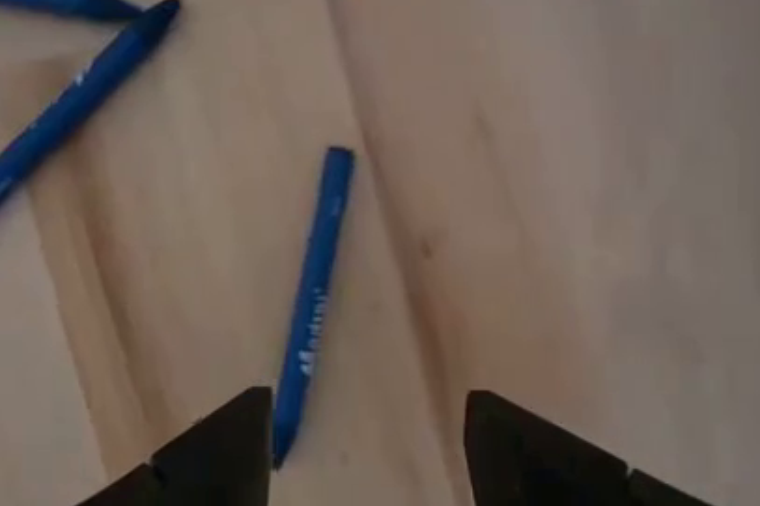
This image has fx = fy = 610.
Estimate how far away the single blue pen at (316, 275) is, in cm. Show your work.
Physical size: about 9.0 cm
Endpoints: (277, 468), (343, 148)
Size in pixels = sqrt((343 - 277)^2 + (468 - 148)^2) = 327 px
Distance = focal length * physical size / size in pixels = 610 * 9.0 / 327 = 16.8 cm
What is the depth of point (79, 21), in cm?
16.3
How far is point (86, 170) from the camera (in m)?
0.166
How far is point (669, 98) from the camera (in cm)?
16.5
